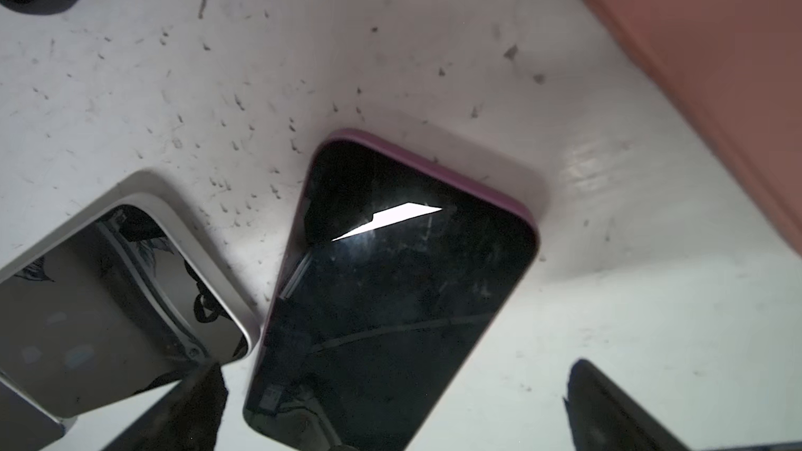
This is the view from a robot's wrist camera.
Operator: Sorting the image centre and the pink case at 712,28 by x descending, which comes first, the centre or the object?
A. the centre
B. the object
Robot: B. the object
Operator: Placing a thin print of this photo face up on a lightbox and looking down, which side would the pink case at 712,28 appear on: left or right?
A. right
B. left
Robot: A. right
